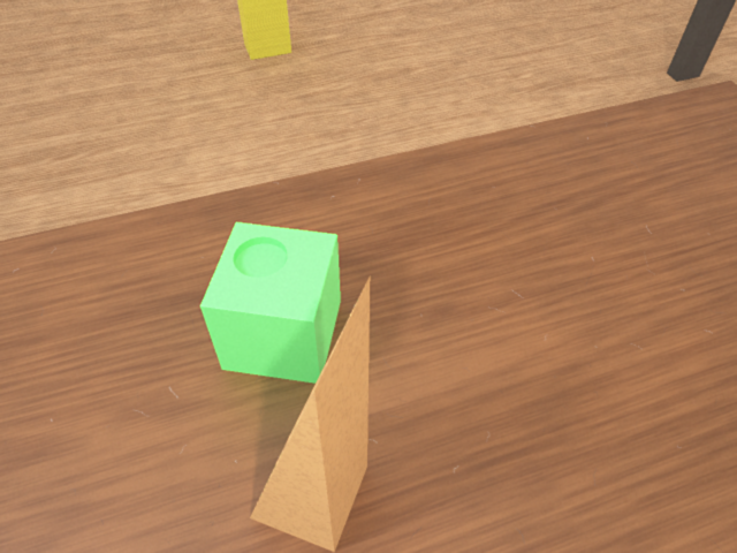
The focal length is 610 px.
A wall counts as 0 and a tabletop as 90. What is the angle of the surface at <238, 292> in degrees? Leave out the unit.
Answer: 90
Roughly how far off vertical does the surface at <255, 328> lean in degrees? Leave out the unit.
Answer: 0
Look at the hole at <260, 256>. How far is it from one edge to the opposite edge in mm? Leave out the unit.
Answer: 35
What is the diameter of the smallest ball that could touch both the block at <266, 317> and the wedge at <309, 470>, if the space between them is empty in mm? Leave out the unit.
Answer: 42
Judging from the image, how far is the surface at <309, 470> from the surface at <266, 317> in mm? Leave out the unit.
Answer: 123
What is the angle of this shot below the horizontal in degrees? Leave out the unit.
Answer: 50
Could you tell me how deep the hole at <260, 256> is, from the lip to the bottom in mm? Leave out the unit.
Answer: 7
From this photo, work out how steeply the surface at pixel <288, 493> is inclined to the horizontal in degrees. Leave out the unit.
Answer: 90
